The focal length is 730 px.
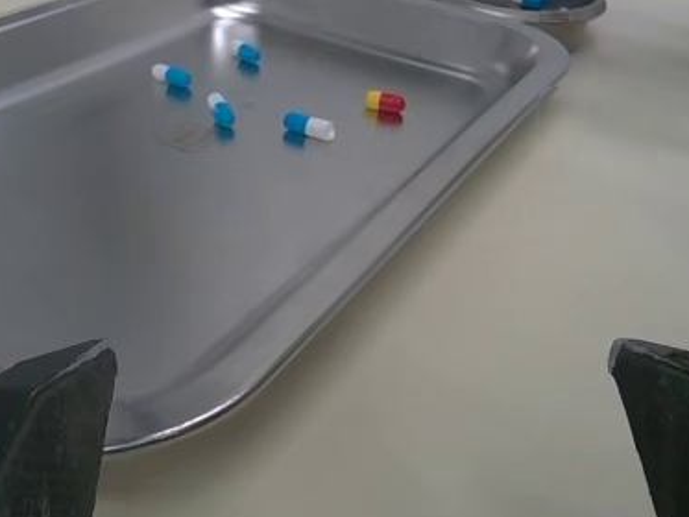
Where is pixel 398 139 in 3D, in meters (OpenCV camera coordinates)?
(0.021, -0.047, 0.293)

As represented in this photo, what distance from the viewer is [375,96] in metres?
0.31

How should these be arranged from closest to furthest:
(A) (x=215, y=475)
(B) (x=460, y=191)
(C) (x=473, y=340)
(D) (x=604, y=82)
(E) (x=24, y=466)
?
(E) (x=24, y=466) → (A) (x=215, y=475) → (C) (x=473, y=340) → (B) (x=460, y=191) → (D) (x=604, y=82)

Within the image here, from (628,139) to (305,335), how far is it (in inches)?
8.26

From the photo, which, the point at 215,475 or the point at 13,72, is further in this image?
the point at 13,72

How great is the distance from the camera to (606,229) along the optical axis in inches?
10.03

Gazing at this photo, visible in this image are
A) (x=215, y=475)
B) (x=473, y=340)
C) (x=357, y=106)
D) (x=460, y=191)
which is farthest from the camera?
(x=357, y=106)

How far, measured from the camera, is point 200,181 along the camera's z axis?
254mm

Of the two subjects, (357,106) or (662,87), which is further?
(662,87)

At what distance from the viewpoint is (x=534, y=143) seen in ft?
0.99

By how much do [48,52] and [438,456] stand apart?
0.792 ft

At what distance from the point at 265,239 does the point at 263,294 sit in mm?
28

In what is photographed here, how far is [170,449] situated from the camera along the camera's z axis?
161 mm

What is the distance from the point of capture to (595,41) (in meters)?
0.41

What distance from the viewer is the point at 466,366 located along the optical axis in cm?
19.4

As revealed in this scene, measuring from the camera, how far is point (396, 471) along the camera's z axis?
0.16 meters

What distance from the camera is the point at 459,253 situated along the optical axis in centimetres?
23.5

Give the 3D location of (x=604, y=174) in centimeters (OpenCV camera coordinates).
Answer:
(10.0, -3.2, 28.7)

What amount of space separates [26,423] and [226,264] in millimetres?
149

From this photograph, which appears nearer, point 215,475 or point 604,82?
point 215,475

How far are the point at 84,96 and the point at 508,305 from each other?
194 mm

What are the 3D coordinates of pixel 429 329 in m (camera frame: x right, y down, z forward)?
(0.024, 0.020, 0.205)

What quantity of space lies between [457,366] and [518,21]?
224mm
